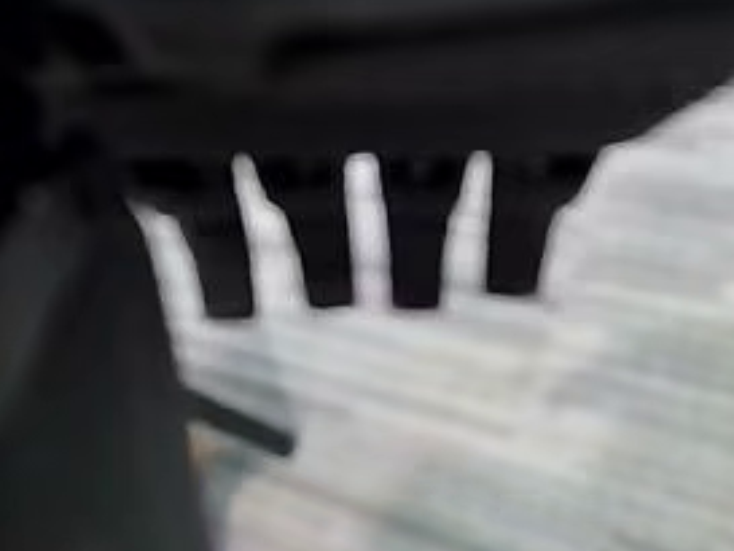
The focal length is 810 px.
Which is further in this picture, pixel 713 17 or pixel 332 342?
pixel 332 342

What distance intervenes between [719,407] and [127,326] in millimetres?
573

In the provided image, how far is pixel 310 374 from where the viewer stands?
0.735 m

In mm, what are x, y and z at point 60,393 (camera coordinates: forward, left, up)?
(67, 25, -10)

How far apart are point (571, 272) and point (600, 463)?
0.156 metres

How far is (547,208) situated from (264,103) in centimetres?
5.4

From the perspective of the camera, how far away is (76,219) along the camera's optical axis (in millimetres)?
67

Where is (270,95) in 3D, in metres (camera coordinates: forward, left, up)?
(0.065, 0.008, 0.014)

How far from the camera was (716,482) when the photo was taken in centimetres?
55.2

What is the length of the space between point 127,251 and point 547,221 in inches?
2.39

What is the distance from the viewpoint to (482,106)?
0.066 m

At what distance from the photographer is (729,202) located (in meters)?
0.616

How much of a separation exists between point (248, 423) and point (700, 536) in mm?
341

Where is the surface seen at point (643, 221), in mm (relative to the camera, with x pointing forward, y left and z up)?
(642, -221, 43)

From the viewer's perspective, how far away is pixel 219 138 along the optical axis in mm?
71

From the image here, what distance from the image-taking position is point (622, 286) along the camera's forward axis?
63.2 centimetres

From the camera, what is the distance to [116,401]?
0.073m

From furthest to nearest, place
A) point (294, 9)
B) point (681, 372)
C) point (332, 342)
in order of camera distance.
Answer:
point (332, 342) → point (681, 372) → point (294, 9)

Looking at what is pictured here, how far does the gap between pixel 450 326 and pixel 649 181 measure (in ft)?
0.665

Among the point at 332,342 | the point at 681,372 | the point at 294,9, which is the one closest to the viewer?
the point at 294,9

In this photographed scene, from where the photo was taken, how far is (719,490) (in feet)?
1.804

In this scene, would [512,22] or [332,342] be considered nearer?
[512,22]
